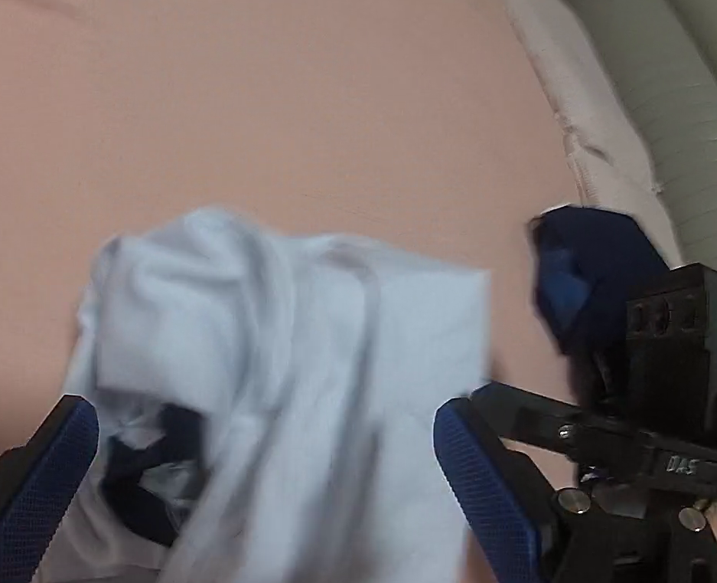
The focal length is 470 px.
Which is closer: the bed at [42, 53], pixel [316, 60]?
bed at [42, 53]
